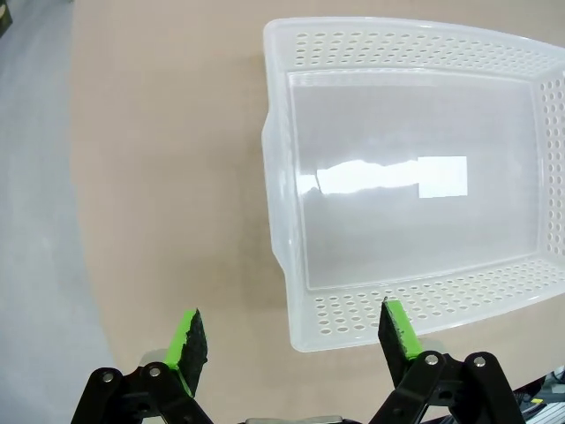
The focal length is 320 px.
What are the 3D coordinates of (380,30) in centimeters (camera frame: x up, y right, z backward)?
(12.0, 6.4, -17.5)

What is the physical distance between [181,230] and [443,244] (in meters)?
0.233

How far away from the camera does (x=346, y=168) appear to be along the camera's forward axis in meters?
0.256

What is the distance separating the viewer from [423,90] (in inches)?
9.63

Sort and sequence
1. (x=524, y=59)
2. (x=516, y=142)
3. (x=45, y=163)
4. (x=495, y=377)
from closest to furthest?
1. (x=495, y=377)
2. (x=524, y=59)
3. (x=516, y=142)
4. (x=45, y=163)

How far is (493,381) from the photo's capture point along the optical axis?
0.270ft

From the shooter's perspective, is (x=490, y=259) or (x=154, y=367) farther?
(x=490, y=259)

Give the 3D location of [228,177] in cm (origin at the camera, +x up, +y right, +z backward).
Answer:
(3.2, -4.4, -26.0)

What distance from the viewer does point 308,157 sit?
25.5 cm

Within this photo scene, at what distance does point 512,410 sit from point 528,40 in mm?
251

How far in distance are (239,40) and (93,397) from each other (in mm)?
268

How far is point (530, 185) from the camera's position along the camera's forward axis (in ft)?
0.833

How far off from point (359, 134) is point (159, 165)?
17.1 cm

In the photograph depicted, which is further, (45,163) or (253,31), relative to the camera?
(45,163)

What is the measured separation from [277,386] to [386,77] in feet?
0.999

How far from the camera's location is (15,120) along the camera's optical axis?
2.234ft

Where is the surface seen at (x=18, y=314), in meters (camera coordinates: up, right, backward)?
(-0.346, -0.938, -0.821)

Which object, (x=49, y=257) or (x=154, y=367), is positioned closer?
(x=154, y=367)

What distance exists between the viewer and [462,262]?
266 millimetres

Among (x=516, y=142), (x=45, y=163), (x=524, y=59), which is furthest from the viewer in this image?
(x=45, y=163)

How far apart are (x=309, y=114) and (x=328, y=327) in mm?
165

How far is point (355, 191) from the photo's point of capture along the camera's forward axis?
25.8 centimetres

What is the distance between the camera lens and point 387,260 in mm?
266
